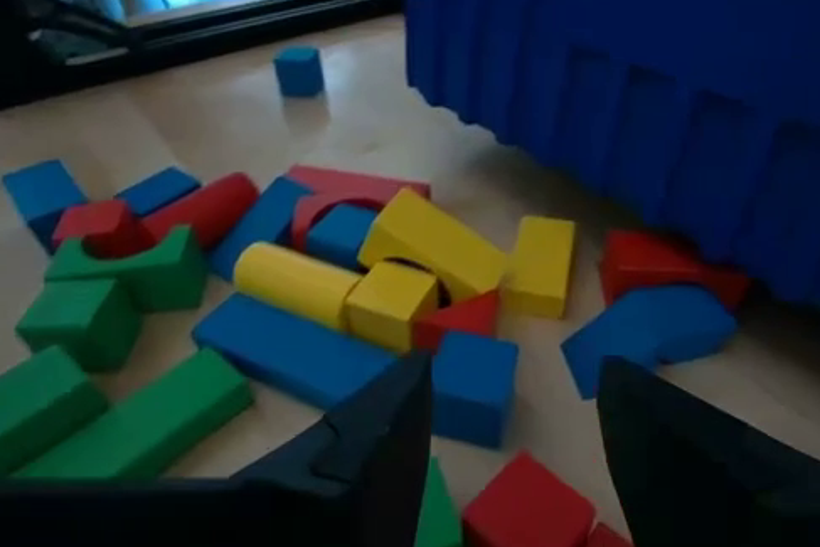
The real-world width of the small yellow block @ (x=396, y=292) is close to 3.2 cm.
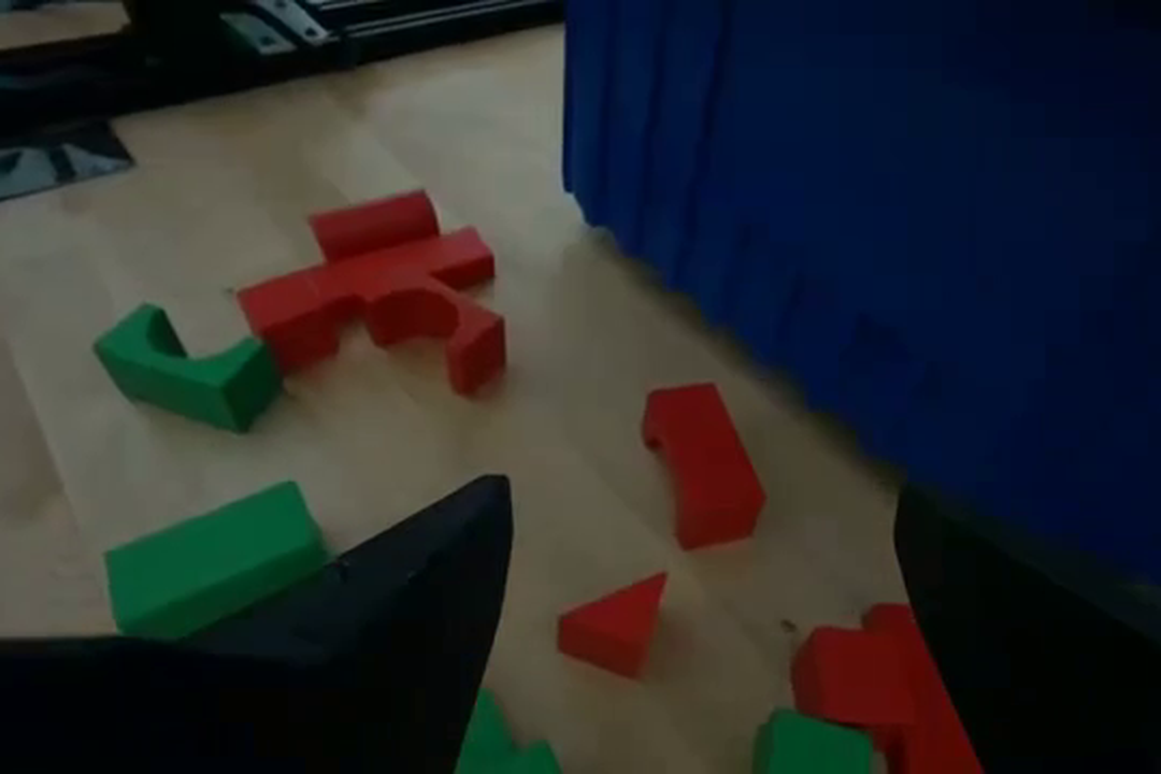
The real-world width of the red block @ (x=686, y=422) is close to 3.1 cm.
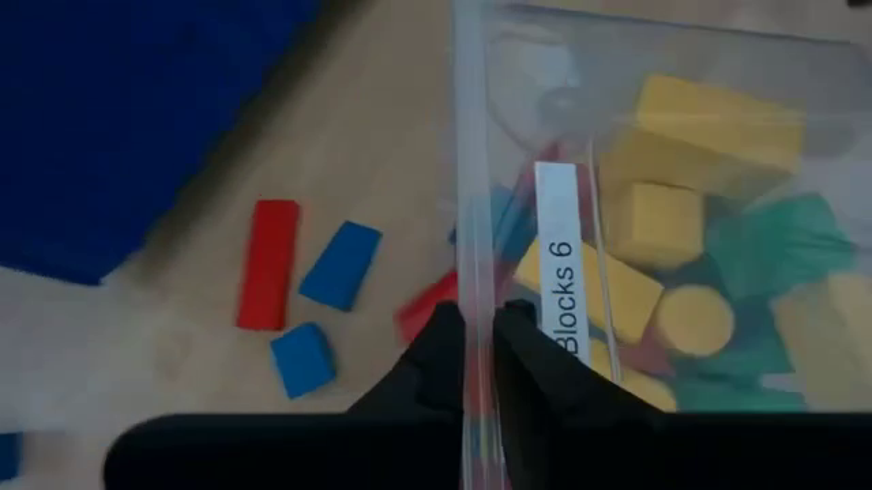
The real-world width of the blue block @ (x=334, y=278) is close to 3.2 cm.
